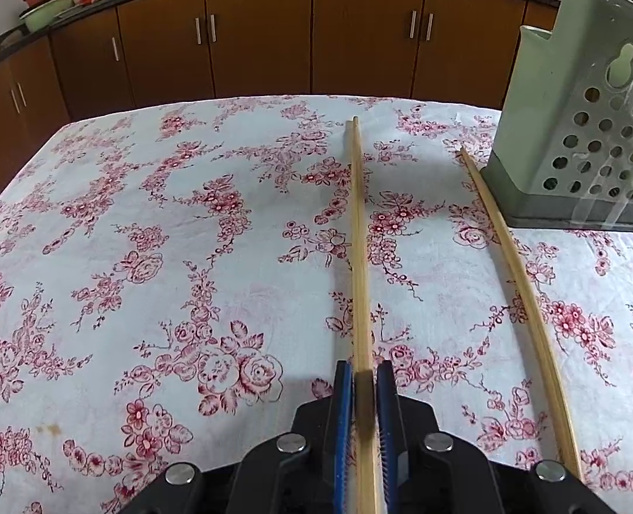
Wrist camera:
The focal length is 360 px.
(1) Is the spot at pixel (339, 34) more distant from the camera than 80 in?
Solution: No
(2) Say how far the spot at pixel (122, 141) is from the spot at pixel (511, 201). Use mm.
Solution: 289 mm
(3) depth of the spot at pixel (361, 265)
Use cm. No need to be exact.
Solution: 16 cm
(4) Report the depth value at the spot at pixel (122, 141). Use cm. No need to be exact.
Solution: 26 cm
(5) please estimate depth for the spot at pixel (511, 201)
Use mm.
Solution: 175 mm
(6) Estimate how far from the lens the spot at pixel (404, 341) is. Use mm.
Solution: 134 mm
